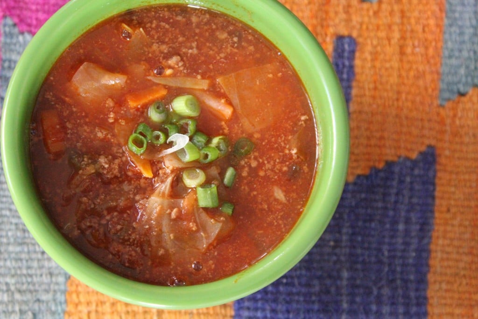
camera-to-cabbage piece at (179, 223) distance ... 31 centimeters
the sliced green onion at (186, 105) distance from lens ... 30 centimeters
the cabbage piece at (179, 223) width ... 4 centimeters
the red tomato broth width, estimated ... 11 centimeters
